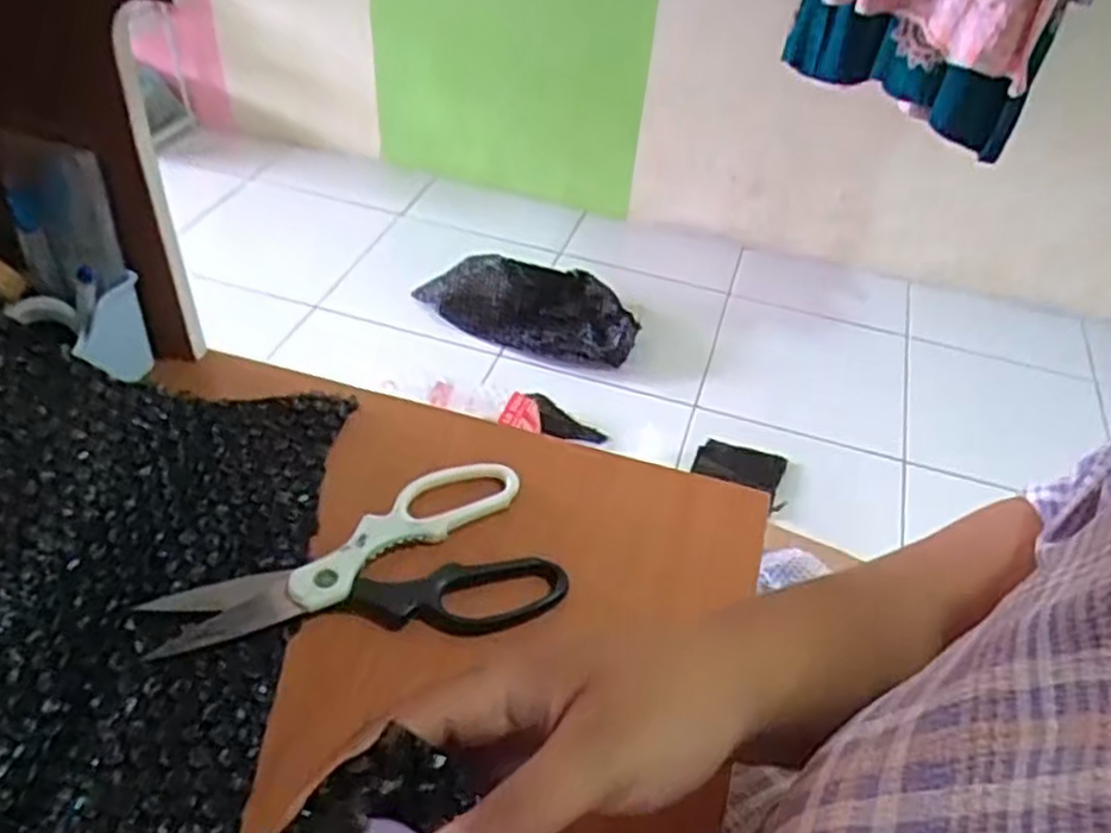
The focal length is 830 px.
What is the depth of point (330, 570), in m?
0.411
